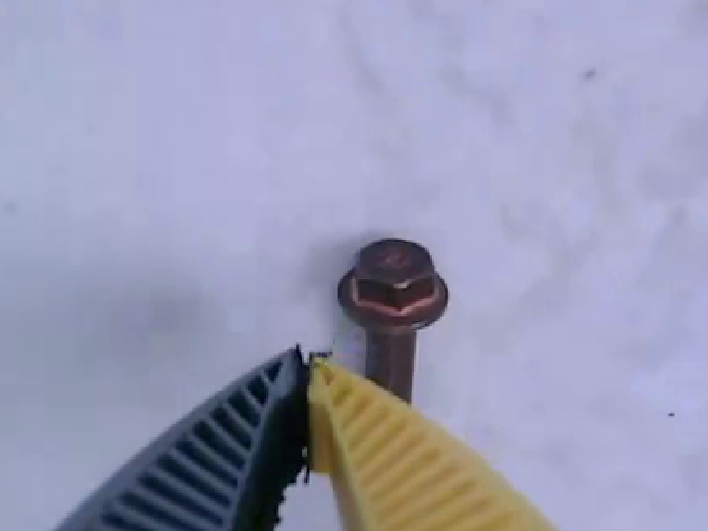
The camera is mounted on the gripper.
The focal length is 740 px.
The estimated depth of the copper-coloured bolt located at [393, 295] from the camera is 14 cm.
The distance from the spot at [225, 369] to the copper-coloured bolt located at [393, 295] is 5 cm.
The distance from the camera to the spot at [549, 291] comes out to 15 cm.
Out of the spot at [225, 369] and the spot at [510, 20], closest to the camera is the spot at [510, 20].
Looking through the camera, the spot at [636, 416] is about 17 cm away.
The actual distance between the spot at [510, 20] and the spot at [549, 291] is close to 6 cm.
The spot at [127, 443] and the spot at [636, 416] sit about 12 cm from each other.
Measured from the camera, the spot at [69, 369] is 16 cm away.
